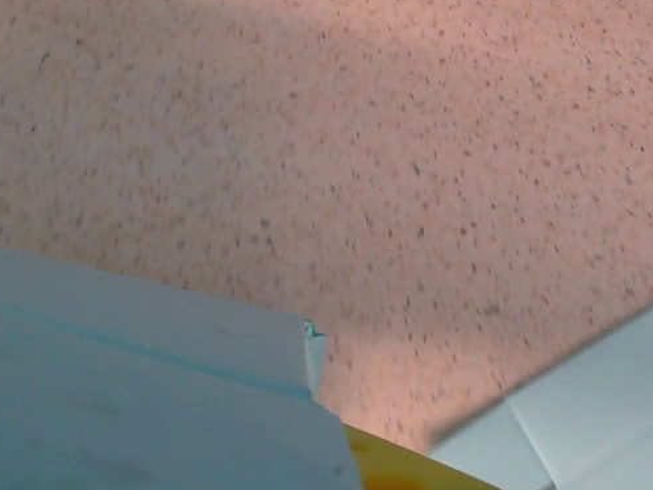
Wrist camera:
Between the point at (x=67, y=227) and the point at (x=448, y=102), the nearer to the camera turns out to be the point at (x=67, y=227).
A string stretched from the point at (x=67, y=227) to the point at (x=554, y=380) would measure 9 inches.
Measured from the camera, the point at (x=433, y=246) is 9 inches away.
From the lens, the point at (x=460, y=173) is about 10 inches away.
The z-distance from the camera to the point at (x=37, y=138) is 9 inches.
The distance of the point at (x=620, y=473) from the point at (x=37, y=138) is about 12 inches.
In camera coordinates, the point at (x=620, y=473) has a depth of 8 inches.
